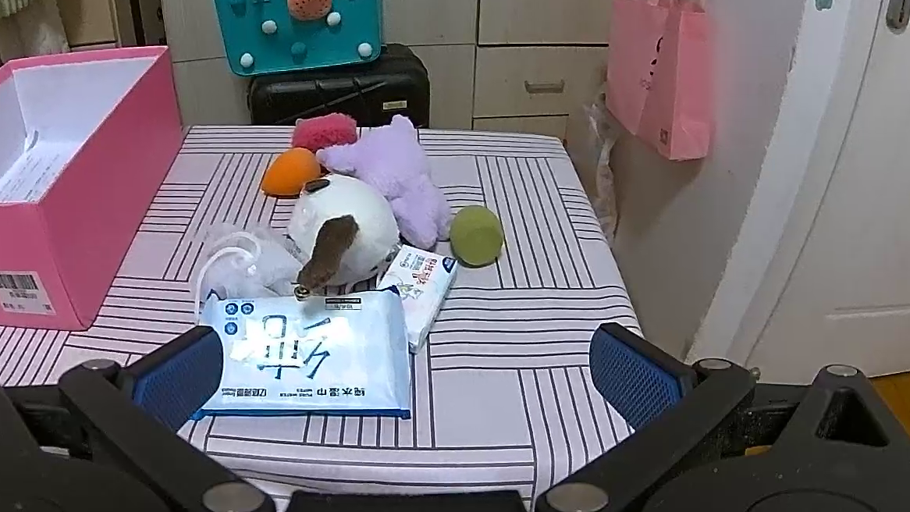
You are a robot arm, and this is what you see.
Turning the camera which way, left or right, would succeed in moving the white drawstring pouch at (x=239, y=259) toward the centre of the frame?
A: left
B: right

A

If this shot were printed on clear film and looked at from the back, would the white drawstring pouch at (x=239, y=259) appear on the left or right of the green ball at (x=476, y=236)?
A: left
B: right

B

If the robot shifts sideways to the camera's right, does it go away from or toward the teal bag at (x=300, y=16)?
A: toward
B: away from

B

